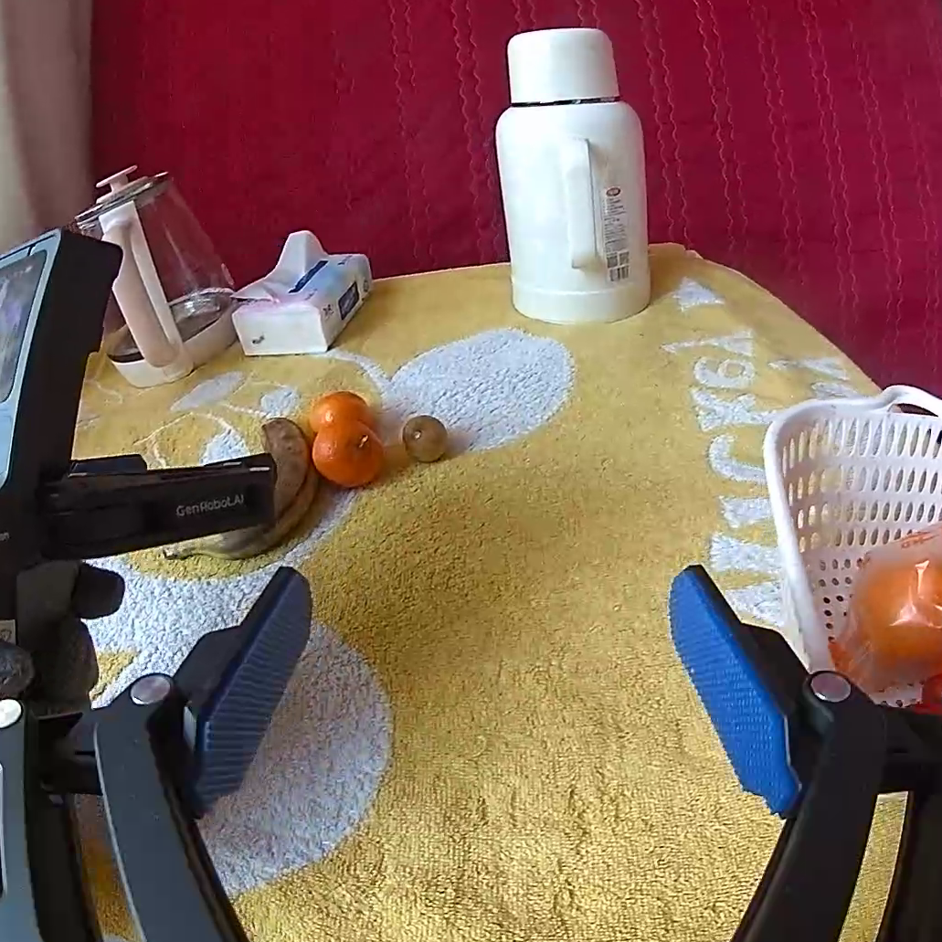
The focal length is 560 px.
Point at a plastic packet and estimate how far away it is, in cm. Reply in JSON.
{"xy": [936, 598], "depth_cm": 13.3}
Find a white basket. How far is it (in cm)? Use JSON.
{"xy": [859, 475], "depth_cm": 20.1}
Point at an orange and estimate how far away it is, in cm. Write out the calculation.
Position in the image: (346, 446)
Edge pixels: (314, 465), (380, 443)
Apparent size = sqrt((380 - 314)^2 + (465 - 443)^2) = 70 px
Physical size ≈ 3.9 cm
Distance = focal length * physical size / apparent size = 560 * 3.9 / 70 = 31.2 cm
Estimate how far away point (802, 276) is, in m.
0.796
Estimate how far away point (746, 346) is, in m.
0.384
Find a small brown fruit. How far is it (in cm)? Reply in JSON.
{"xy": [423, 434], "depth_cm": 31.5}
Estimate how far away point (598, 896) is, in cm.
12.4
